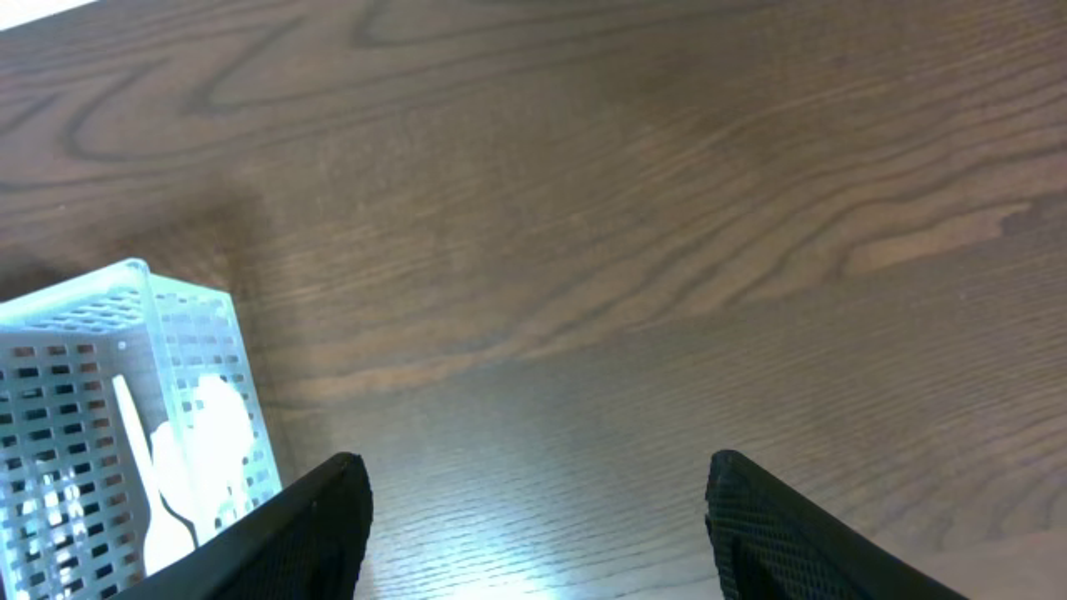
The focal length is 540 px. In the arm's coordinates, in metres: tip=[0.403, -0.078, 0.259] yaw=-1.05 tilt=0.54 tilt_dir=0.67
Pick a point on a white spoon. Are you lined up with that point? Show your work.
White spoon: pixel (169, 540)
Where the gripper would land: (566, 393)
Error right in the picture ≈ -0.274 m
Error up in the picture ≈ -0.106 m
Picture right, in the arm's axes = (cos(yaw), sin(yaw)) = (cos(-1.05), sin(-1.05)) = (0.498, -0.867)
Picture up, in the arm's axes = (-sin(yaw), cos(yaw)) = (0.867, 0.498)
Move = error right × picture right + error up × picture up = -0.274 × (0.498, -0.867) + (-0.106) × (0.867, 0.498) = (-0.228, 0.185) m
Target = tip + move = (0.403, -0.078) + (-0.228, 0.185) = (0.175, 0.107) m
Length of the move = √((-0.228)² + 0.185²) = 0.294 m
Lined up (within 0.02 m)? 0.294 ≥ 0.02, so no
